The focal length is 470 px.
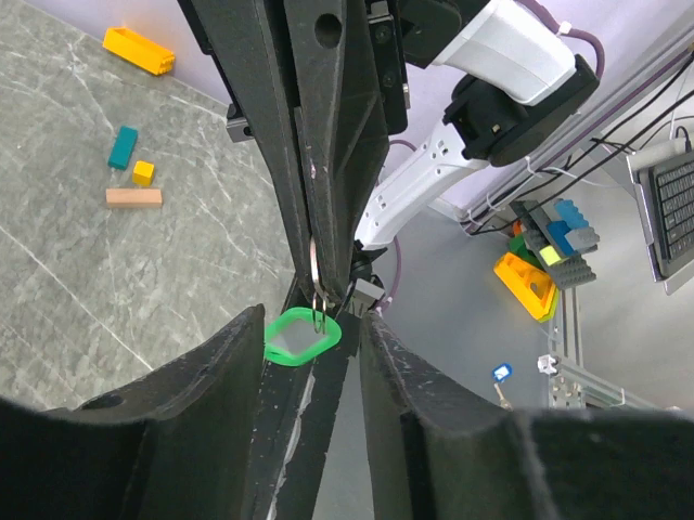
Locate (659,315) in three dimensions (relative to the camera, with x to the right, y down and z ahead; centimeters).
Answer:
(89.4, 16.0, 135.8)

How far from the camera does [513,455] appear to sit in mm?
35

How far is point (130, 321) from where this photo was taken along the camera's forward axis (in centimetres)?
59.6

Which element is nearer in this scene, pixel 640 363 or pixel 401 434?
pixel 401 434

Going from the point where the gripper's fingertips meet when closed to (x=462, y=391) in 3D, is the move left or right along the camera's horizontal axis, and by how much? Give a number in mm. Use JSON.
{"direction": "right", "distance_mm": 32}

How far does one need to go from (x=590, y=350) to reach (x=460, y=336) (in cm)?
97.8

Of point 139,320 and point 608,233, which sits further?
point 608,233

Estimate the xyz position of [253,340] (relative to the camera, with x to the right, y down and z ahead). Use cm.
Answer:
(-2.5, 2.2, 12.6)

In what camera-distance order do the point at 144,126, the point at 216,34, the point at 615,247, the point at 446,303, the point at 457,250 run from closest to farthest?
the point at 216,34, the point at 144,126, the point at 446,303, the point at 457,250, the point at 615,247

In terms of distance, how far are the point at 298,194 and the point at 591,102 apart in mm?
749

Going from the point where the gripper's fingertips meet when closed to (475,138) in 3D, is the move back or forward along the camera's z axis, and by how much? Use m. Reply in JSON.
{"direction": "forward", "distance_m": 0.344}

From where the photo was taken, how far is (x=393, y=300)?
2.606 ft

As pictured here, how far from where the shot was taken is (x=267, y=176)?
0.81m

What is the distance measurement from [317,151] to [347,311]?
0.61m

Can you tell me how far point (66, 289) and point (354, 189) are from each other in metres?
0.55

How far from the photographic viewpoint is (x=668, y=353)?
4.916 feet

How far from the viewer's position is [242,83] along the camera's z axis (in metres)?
0.14

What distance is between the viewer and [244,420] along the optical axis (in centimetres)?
11.5

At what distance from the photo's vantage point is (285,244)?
0.76 meters

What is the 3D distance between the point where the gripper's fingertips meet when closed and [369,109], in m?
0.08

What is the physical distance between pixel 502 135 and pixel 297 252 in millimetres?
385

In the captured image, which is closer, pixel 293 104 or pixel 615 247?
pixel 293 104

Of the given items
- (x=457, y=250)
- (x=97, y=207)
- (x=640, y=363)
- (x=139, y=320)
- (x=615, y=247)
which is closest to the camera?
(x=139, y=320)

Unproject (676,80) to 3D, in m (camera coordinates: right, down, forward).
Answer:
(0.451, -0.246, 0.653)

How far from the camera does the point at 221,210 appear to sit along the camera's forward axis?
2.411ft

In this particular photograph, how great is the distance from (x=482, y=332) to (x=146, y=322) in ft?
1.85

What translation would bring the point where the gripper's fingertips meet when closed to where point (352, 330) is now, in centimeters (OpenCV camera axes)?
(2.0, 9.2, 58.1)
